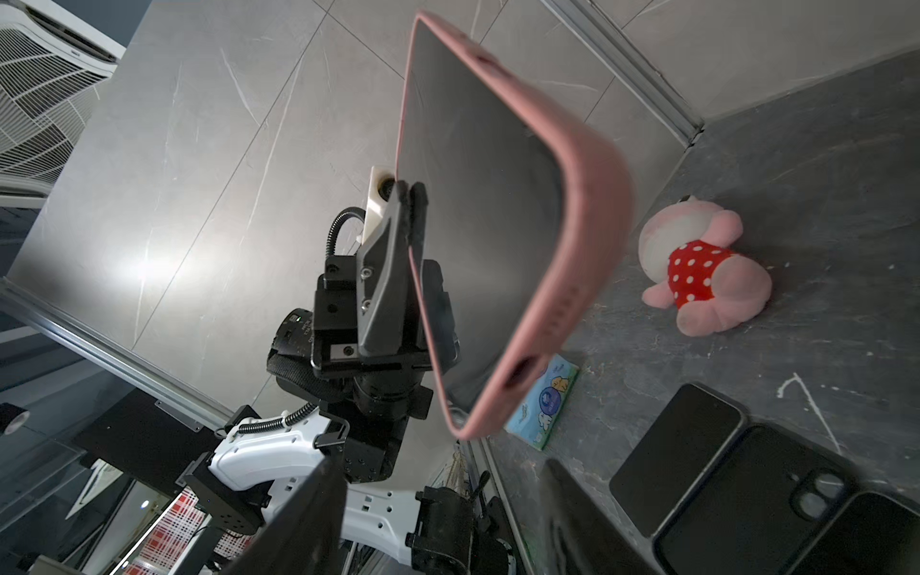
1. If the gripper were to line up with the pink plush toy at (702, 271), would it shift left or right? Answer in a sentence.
For alignment with the pink plush toy at (702, 271), the direction of travel is right.
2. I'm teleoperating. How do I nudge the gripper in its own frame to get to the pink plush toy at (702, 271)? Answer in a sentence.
In the gripper's frame, the offset from the fingertips to the pink plush toy at (702, 271) is 279 mm to the right, 53 mm down and 259 mm forward.
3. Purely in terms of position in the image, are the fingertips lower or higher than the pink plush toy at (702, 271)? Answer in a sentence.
In the image, the fingertips appear lower than the pink plush toy at (702, 271).
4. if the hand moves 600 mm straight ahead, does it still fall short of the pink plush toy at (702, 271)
Nope
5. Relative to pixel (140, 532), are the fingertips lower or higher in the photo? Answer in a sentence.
The fingertips are higher in the photo.
